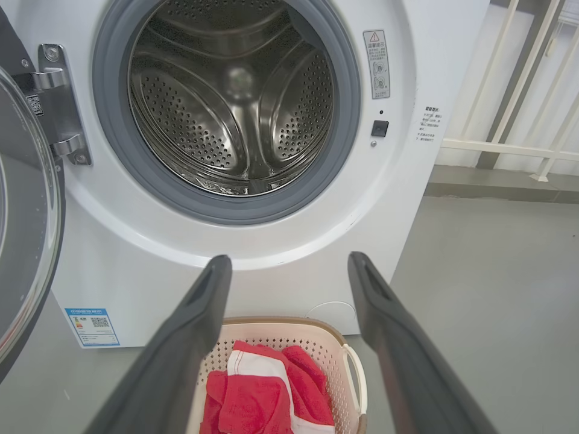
Prompt: Checking: how far is the cream basket at (281, 334) from my camera right now?
(a) 207 mm
(b) 493 mm
(c) 319 mm
(d) 760 mm
Response: b

Prompt: Which of these two is further from the camera: the white washing machine at (443, 53), the white railing at (552, 150)?
(a) the white washing machine
(b) the white railing
Response: b

Prompt: The spot at (140, 190) — depth?
(a) 233 mm
(b) 711 mm
(c) 1243 mm
(d) 407 mm
Response: d

